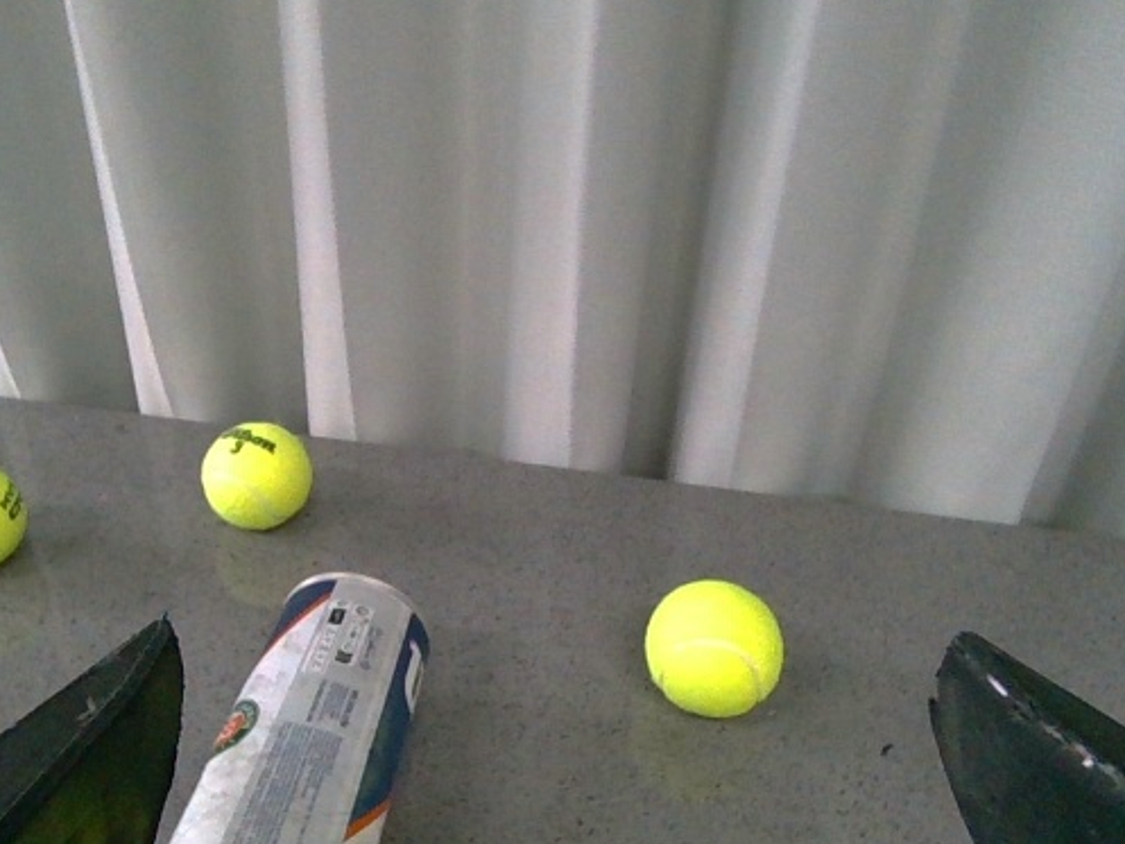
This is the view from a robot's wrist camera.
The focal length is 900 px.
Ignore everything else; how wide is the yellow tennis ball seen at column 711, row 636, in centimetres?
Answer:
The true width of the yellow tennis ball seen at column 711, row 636 is 6.6 cm.
